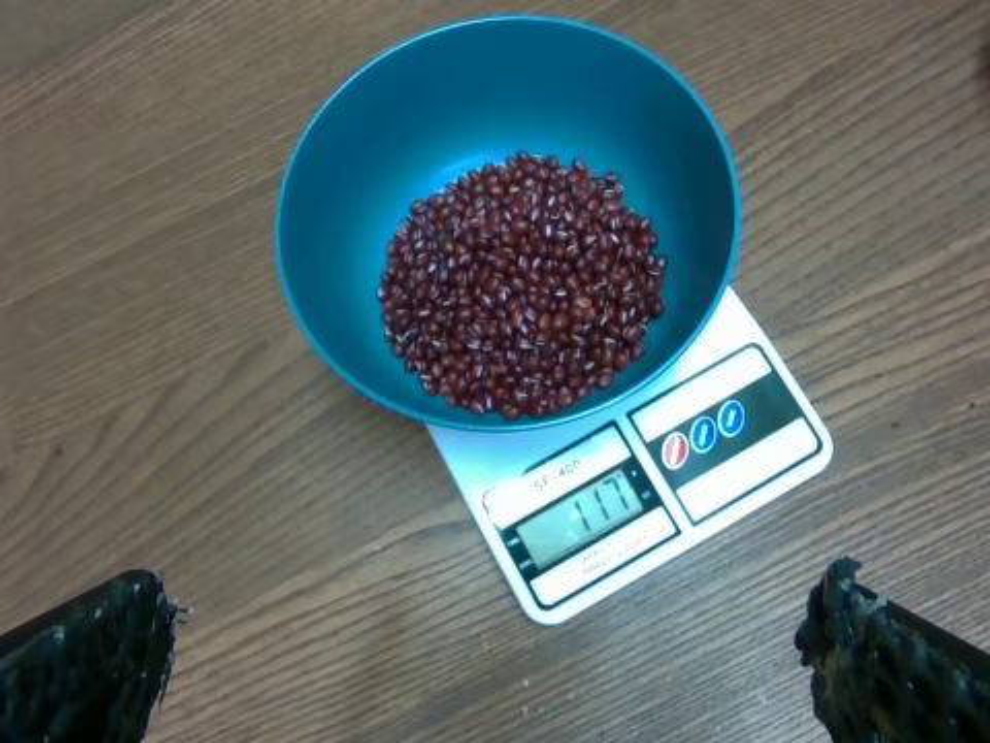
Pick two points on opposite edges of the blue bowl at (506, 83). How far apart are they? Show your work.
Actual size ≈ 16.5 cm
Edge pixels: (277, 223), (739, 223)
Size in pixels = 739 − 277 = 462 px
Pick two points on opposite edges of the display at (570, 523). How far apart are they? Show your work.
Actual size ≈ 5.1 cm
Edge pixels: (528, 548), (632, 489)
Size in pixels = √((632 − 528)² + (548 − 489)²) = 120 px
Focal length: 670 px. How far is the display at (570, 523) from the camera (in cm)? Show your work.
Distance = focal length × actual size ÷ size in pixels = 670 × 5.1 ÷ 120 = 28.5 cm
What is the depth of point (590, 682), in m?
0.283
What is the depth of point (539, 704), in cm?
28.2
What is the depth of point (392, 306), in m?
0.295
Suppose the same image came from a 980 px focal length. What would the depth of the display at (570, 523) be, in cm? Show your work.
Distance = focal length × actual size ÷ size in pixels = 980 × 5.1 ÷ 120 = 41.6 cm
